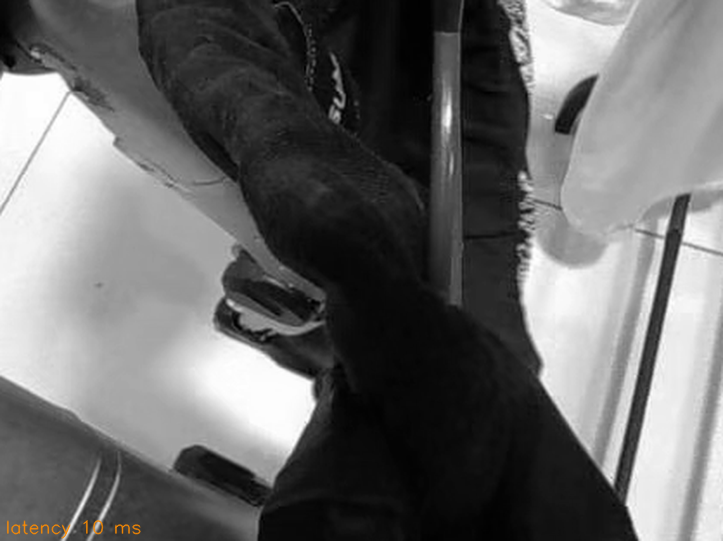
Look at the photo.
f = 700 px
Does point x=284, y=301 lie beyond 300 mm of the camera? yep
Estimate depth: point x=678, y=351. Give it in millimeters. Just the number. 804
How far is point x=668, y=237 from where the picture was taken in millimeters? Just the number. 858
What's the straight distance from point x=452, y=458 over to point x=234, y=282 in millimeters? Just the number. 512
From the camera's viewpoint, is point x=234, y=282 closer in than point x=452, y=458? nope
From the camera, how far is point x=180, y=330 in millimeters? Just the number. 848
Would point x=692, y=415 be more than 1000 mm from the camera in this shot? nope
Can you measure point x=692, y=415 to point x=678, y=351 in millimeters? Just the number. 74
